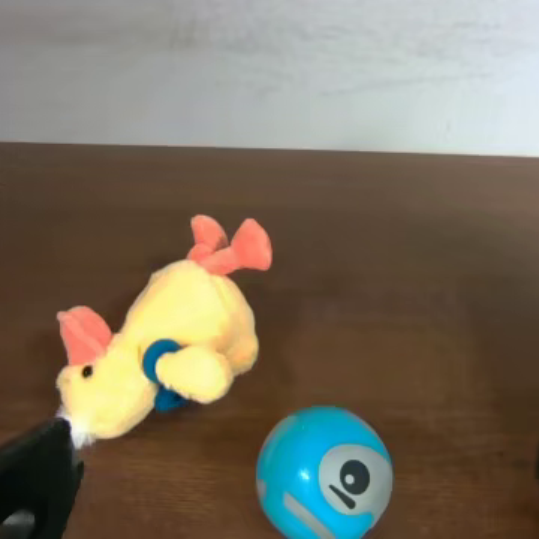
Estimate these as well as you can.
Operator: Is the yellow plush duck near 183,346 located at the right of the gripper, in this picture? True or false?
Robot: False.
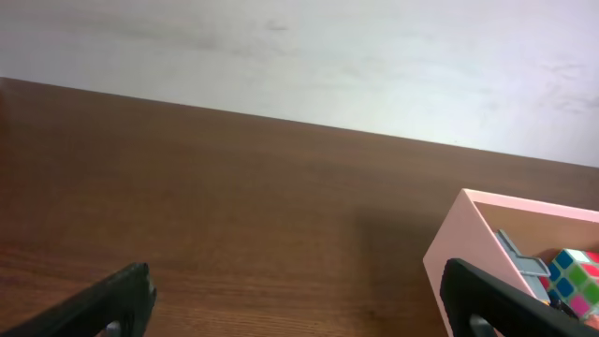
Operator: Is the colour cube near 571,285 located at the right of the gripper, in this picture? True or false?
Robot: True.
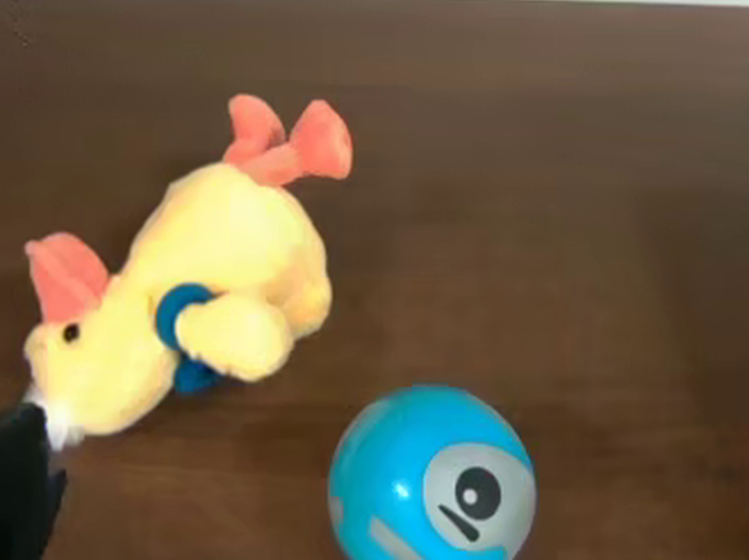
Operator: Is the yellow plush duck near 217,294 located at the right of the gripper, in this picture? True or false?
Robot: False.
